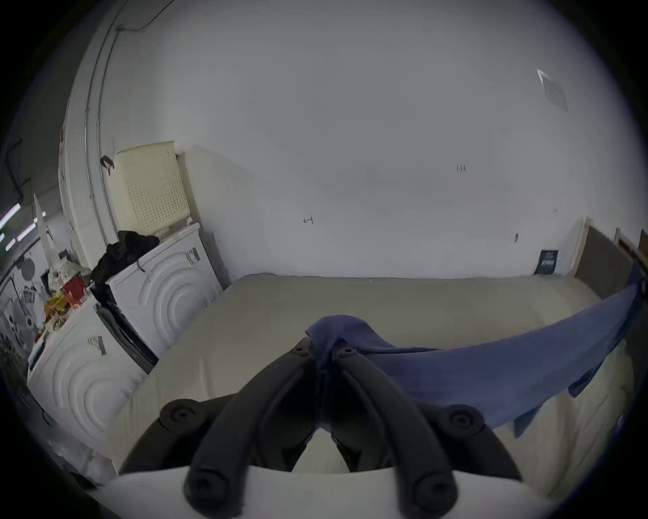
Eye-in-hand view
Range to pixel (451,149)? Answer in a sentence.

The depth is 0.532 meters.

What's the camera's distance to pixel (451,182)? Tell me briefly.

Close to 0.591 meters.

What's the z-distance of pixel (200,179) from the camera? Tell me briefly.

Looks like 0.868 meters.

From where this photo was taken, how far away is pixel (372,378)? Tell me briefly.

Somewhere near 0.070 meters.

